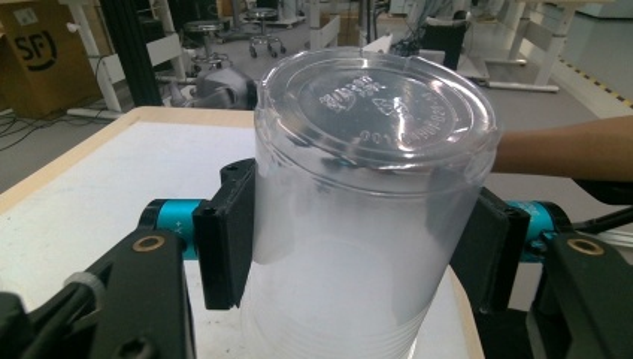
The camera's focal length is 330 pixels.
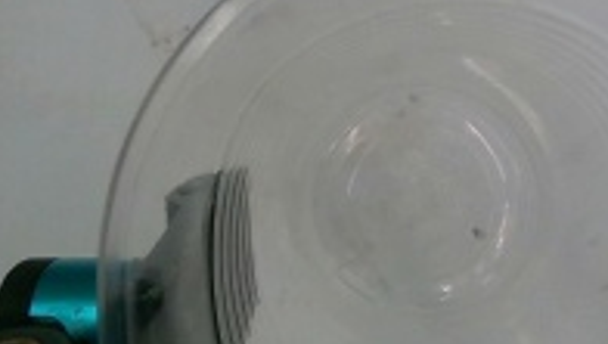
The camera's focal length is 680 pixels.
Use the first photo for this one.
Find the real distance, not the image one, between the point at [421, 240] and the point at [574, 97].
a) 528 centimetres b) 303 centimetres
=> b)
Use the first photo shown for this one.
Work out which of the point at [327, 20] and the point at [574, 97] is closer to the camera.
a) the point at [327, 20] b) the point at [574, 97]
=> b)
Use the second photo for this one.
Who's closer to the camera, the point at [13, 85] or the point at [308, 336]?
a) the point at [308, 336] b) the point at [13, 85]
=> a)
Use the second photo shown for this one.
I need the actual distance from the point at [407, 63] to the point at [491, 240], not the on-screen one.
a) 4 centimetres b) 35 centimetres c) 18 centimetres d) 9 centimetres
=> a)
